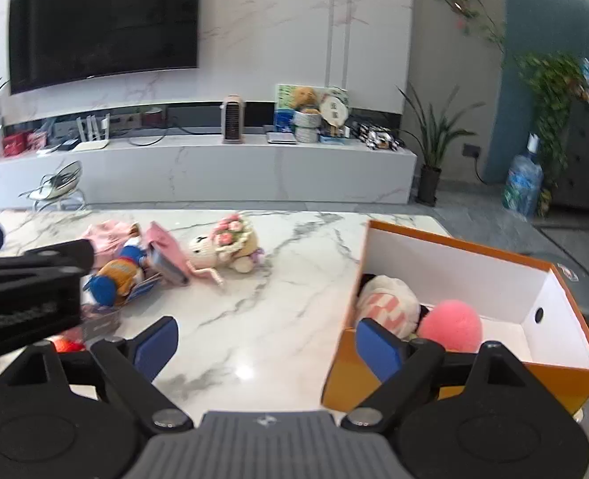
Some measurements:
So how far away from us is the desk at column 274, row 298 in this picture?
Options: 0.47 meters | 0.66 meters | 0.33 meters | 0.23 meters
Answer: 0.47 meters
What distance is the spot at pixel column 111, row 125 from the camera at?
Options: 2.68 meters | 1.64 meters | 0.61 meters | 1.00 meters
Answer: 1.64 meters
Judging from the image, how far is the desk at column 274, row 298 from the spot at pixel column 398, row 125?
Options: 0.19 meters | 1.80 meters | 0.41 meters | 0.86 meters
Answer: 1.80 meters
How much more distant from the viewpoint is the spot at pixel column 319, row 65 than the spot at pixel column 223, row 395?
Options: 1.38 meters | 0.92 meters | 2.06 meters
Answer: 1.38 meters
